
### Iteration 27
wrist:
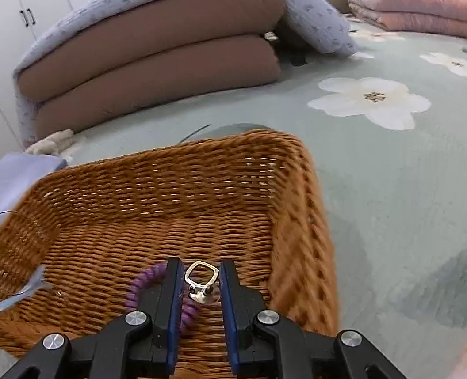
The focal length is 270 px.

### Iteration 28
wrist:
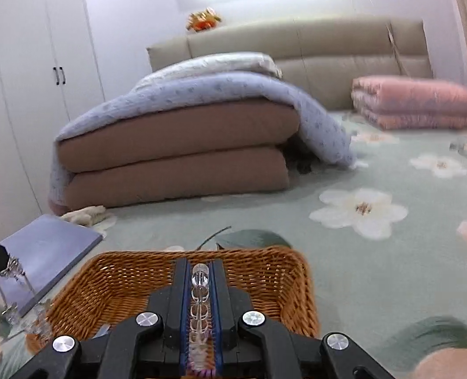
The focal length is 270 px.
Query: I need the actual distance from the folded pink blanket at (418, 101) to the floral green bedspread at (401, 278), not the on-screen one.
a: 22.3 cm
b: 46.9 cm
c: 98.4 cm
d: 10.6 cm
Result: c
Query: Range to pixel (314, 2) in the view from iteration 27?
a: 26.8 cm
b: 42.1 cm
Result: b
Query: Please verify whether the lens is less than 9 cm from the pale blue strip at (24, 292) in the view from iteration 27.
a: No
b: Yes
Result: a
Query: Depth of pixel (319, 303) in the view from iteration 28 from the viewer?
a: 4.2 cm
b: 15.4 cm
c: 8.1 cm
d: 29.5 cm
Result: d
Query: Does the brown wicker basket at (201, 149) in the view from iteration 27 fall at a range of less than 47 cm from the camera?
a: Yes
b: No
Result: a
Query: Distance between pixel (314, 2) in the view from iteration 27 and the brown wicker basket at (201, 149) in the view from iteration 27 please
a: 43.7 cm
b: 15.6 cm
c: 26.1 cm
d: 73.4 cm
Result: a
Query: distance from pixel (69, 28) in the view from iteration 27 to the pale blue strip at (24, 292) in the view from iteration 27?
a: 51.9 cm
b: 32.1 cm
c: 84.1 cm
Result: a
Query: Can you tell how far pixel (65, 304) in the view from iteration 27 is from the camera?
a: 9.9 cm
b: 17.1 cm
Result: b
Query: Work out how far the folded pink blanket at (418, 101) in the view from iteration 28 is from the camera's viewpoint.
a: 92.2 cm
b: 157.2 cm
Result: a
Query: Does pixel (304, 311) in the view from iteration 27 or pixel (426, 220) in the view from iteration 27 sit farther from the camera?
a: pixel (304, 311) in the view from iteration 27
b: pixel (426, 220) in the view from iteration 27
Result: b
